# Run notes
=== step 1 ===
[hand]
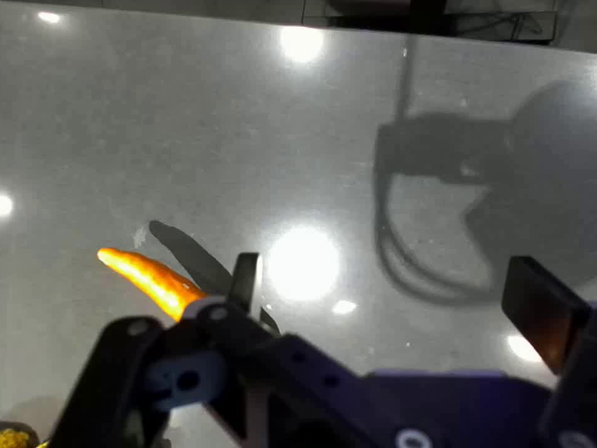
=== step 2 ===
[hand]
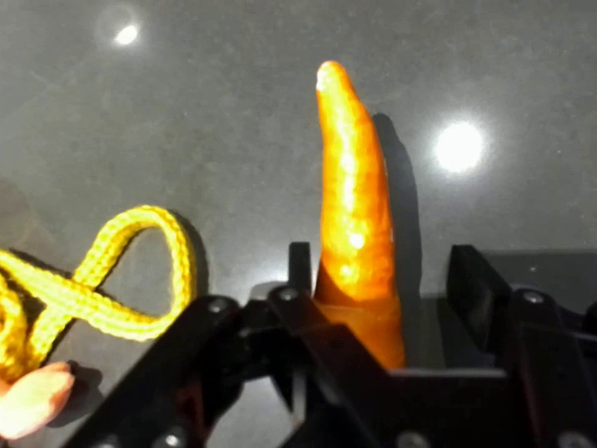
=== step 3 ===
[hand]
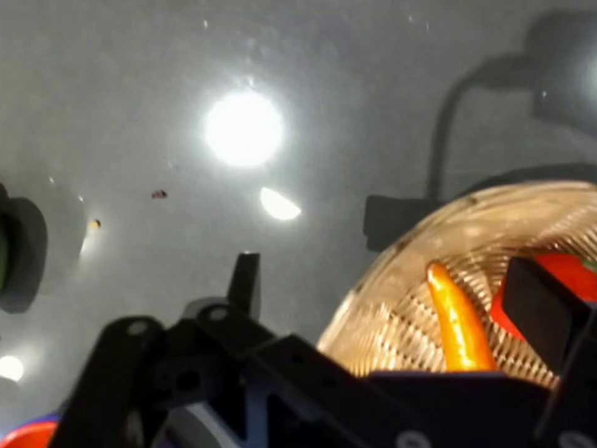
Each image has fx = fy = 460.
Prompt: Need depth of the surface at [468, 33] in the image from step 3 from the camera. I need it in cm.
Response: 22.4 cm.

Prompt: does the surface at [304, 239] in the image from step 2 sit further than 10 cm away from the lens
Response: Yep.

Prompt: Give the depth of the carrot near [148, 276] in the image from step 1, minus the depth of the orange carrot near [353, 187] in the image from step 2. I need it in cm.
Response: 15.8 cm.

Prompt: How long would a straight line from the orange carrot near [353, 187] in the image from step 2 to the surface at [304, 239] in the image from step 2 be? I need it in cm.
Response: 5.9 cm.

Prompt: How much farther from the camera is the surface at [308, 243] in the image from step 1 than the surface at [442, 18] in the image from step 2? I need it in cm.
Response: 12.4 cm.

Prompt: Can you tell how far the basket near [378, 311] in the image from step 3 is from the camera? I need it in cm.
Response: 23.2 cm.

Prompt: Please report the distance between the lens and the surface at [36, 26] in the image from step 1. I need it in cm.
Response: 37.1 cm.

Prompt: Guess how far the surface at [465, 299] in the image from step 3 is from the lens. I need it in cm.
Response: 22.0 cm.

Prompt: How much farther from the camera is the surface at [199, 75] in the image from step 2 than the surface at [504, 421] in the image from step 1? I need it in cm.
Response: 16.1 cm.

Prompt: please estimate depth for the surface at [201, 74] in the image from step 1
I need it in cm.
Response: 34.5 cm.

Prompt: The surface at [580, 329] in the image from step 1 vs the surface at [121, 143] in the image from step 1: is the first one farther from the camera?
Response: Nope.

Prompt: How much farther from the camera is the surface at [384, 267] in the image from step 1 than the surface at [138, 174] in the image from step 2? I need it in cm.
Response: 8.9 cm.

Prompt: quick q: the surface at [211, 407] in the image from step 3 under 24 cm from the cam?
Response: Yep.

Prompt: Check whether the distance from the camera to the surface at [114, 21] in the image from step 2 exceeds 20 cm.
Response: Yep.

